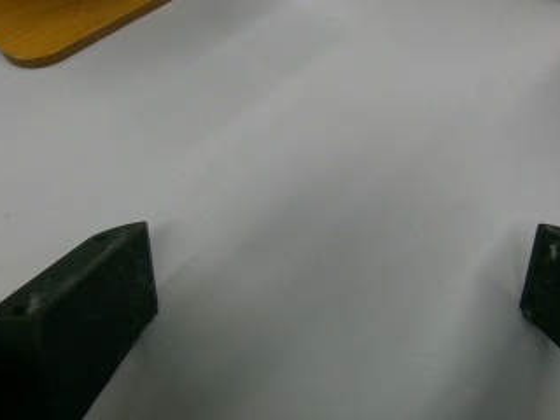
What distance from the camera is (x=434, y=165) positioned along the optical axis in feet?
0.375

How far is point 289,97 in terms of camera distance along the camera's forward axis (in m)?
0.130

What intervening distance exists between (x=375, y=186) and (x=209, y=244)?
51mm

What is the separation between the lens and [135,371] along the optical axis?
9.3cm

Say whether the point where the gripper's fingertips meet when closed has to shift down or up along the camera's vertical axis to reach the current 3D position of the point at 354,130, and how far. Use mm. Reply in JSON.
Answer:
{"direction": "up", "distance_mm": 33}

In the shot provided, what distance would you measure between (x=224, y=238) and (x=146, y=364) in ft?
0.120

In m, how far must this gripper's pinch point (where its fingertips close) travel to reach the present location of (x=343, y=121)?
0.038

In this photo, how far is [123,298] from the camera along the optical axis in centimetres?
7.3

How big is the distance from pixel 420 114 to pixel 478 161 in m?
0.024

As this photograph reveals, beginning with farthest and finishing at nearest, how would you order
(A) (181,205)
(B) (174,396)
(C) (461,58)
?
(C) (461,58), (A) (181,205), (B) (174,396)

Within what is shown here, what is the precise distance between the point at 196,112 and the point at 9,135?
2.37 inches

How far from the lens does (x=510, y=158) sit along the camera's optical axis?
11.4cm

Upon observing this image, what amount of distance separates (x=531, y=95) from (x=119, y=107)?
5.53 inches

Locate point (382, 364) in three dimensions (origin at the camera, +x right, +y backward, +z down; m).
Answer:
(0.025, -0.090, 0.037)

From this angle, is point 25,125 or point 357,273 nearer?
point 357,273

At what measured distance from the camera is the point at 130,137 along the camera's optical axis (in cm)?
12.5

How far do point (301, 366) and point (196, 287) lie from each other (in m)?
0.034

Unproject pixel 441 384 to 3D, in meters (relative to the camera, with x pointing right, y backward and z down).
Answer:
(0.038, -0.087, 0.041)

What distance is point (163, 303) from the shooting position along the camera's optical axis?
0.327 feet

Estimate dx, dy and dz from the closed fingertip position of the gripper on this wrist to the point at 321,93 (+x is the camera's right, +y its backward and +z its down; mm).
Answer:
(-3, -17, -47)

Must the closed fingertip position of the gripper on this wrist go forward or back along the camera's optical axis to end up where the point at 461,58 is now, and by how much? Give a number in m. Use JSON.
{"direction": "forward", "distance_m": 0.021}

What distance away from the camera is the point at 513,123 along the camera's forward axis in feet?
0.393

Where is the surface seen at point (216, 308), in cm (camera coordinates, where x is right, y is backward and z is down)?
(-1.6, -9.8, 2.5)

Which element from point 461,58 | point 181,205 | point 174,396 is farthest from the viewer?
point 461,58

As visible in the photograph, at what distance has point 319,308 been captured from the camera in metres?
0.097

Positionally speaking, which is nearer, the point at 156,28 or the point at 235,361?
the point at 235,361
